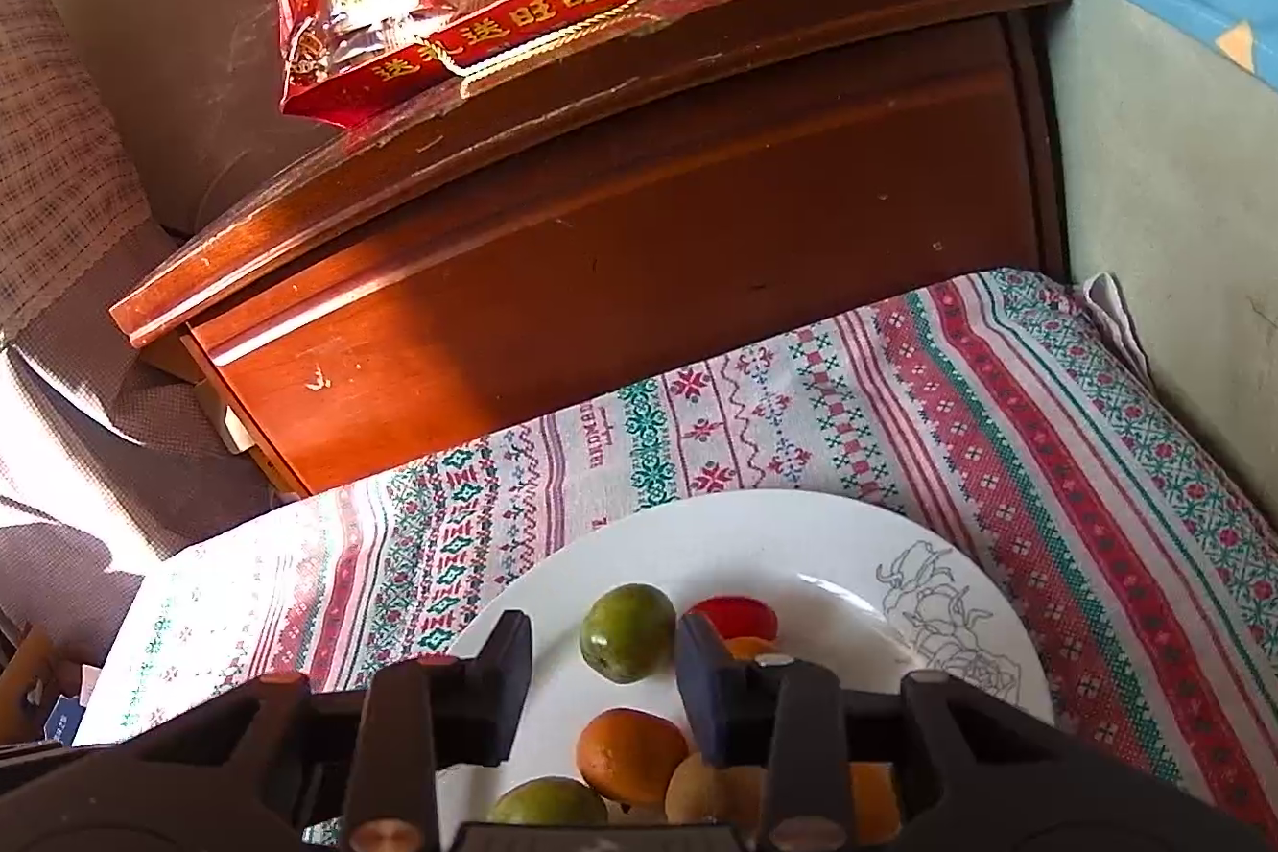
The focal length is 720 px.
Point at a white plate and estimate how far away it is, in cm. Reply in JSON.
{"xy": [870, 597], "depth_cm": 20.9}
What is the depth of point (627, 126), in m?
0.27
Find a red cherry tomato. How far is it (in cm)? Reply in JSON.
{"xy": [737, 614], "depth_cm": 21.1}
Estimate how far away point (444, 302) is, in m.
0.33
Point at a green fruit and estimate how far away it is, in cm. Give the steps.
Position in the image: (630, 627)
Endpoints: (628, 584), (628, 682)
Size in pixels = 682 - 584 = 98 px
Real size ≈ 3.1 cm
Depth = focal length × real size / size in pixels = 720 × 3.1 / 98 = 22.8 cm
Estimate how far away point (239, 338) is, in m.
0.35
